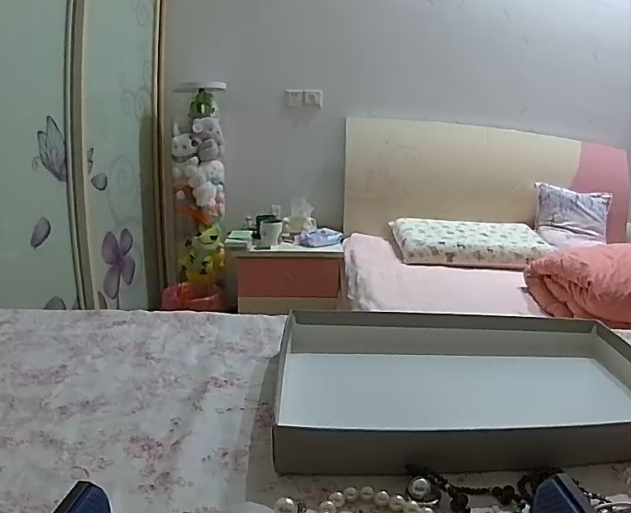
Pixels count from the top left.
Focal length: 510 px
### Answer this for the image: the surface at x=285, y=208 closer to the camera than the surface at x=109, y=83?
No.

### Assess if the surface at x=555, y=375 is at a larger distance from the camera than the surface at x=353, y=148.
No.

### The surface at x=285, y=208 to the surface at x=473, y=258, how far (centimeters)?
92

